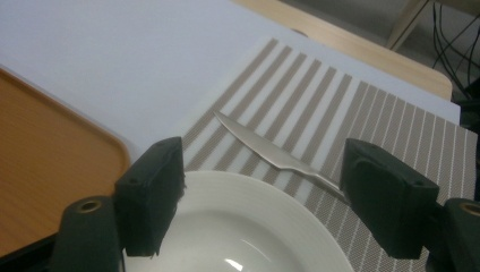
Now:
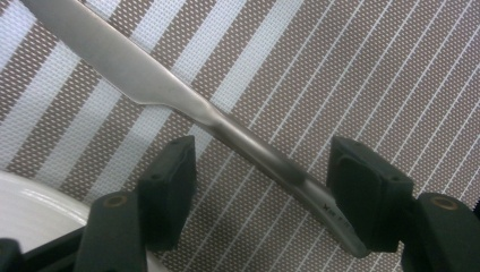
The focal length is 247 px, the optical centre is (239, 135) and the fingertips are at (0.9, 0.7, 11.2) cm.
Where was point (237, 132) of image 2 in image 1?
[324, 180]
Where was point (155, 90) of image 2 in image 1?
[285, 162]
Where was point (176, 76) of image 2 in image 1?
[293, 156]
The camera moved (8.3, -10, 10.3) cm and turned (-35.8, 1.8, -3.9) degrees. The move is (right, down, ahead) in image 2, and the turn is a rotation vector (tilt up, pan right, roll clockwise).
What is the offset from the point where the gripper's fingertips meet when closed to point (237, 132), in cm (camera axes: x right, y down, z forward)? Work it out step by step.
In image 1: (324, 180)
Lens distortion: small
With the camera's turn undone = (324, 180) rotated by (35.8, -1.8, 3.9) degrees = (324, 24)
Disparity in y = 24 - 132 = -108 px
Pixels from centre = 24 - 135 = -111 px
Depth = (focal length * move down - pixels from centre * move ahead) / disparity = (247 * (-10) - (-111) * 10.3) / (-108) = (-2470 - (-1143.3)) / (-108) = -1326.7 / (-108) = 12.3 cm
Right of the camera = (x - centre x) * depth / focal length = (237 - 239) * 12.3 / 247 = -0.1 cm
Down from the camera = (y - centre y) * depth / focal length = (132 - 135) * 12.3 / 247 = -0.1 cm
From the fingertips = (right, down, depth) - fingertips = (-0.1, -0.1, 12.3) - (0.9, 0.7, 11.2) = (-1.0, -0.8, 1.1) cm
Would closing now pinch that exact spot? maybe
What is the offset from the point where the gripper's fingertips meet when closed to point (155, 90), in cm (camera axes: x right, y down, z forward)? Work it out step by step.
In image 1: (285, 162)
Lens distortion: small
With the camera's turn undone = (285, 162) rotated by (35.8, -1.8, 3.9) degrees = (286, -1)
Disparity in x = 286 - 155 = 131 px
Pixels from centre = 286 - 239 = 47 px
Depth = (focal length * move right - pixels from centre * move ahead) / disparity = (247 * 8.3 - 47 * 10.3) / 131 = (2050.1 - 484.1) / 131 = 1566 / 131 = 12.0 cm
Right of the camera = (x - centre x) * depth / focal length = (155 - 239) * 12.0 / 247 = -4.1 cm
Down from the camera = (y - centre y) * depth / focal length = (90 - 135) * 12.0 / 247 = -2.2 cm
From the fingertips = (right, down, depth) - fingertips = (-4.1, -2.2, 12.0) - (0.9, 0.7, 11.2) = (-5.0, -2.9, 0.8) cm
Would closing now pinch that exact spot? no
